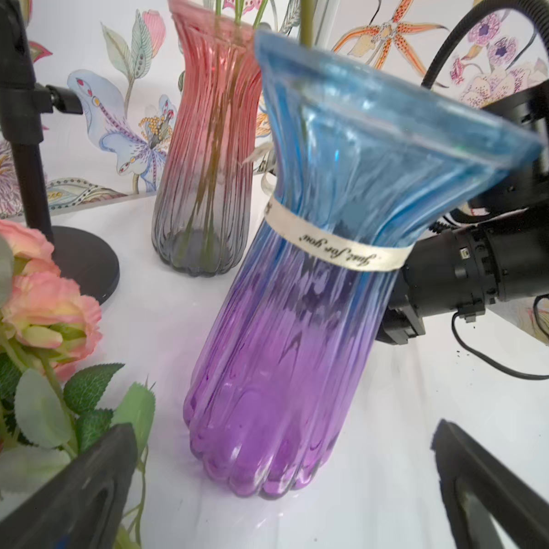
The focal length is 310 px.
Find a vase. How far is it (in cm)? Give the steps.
Location: (203, 199)
Opposite edges: (172, 136), (254, 142)
Apparent size = sqrt((254 - 172)^2 + (142 - 136)^2) = 82 px
Physical size ≈ 7.2 cm
Distance = focal length * physical size / apparent size = 310 * 7.2 / 82 = 27.2 cm
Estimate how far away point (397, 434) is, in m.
0.260
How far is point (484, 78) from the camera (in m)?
0.443
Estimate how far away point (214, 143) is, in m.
0.267
